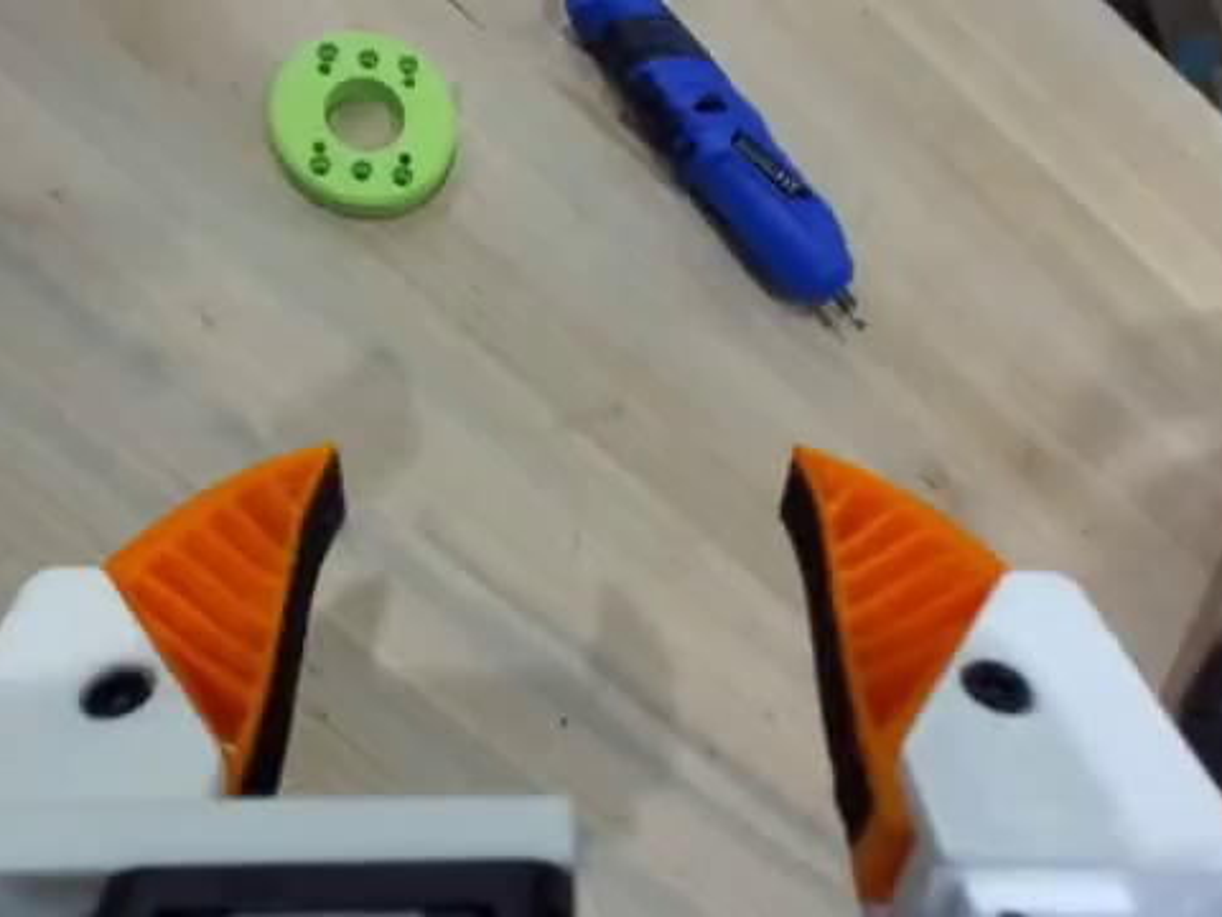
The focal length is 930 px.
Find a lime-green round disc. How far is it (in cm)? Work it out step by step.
Pixel: (355, 64)
Edge pixels: (271, 124), (456, 124)
Size in pixels = 456 - 271 = 185 px
True size ≈ 8.8 cm
Distance = focal length * true size / size in pixels = 930 * 8.8 / 185 = 44.2 cm
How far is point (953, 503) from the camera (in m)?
0.509
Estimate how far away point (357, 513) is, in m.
0.434
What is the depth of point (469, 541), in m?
0.443
